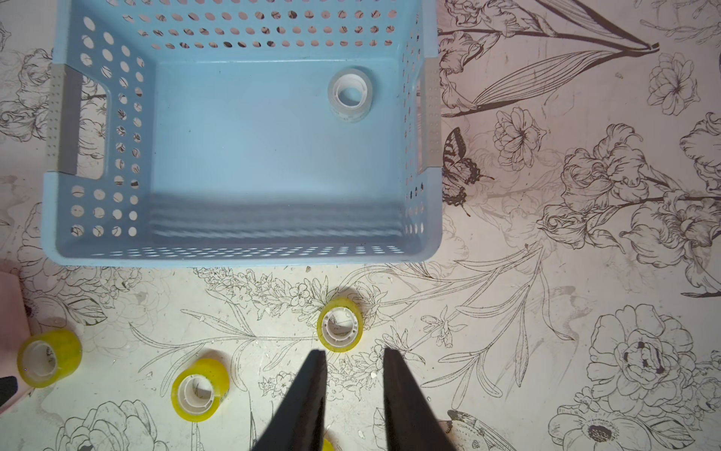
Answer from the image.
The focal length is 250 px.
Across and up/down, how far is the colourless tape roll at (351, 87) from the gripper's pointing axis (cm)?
0.6 left, then 8.7 up

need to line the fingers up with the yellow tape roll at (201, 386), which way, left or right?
left

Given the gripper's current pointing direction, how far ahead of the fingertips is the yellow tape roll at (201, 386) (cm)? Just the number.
10.0

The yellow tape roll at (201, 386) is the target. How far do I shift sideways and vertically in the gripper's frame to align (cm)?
16.1 left, then 17.1 down

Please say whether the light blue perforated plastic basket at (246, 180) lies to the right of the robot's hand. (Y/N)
N.

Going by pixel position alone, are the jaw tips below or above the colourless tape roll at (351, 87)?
Below.

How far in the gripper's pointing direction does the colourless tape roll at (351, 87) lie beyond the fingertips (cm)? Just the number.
24.2

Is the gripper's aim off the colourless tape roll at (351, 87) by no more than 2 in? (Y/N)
N.

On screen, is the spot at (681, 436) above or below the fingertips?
Below.

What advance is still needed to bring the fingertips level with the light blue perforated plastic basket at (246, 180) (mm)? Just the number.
198

